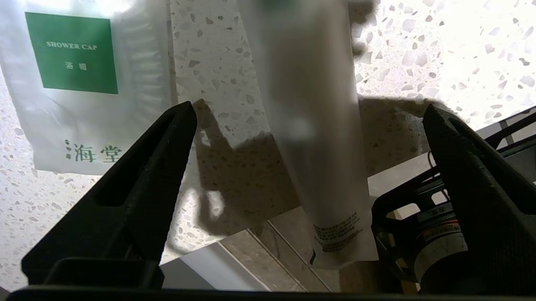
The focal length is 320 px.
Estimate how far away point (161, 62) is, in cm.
12.4
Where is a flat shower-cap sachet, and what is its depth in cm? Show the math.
Location: (71, 59)
Edges: (0, 64), (168, 60)
Span in pixels = sqrt((168 - 0)^2 + (64 - 60)^2) = 168 px
Actual span: about 6.6 cm
Depth = focal length * actual span / span in pixels = 320 * 6.6 / 168 = 12.6 cm
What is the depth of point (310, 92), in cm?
12.0
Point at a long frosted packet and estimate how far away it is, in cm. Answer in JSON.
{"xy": [309, 97], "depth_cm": 12.1}
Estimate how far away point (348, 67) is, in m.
0.120
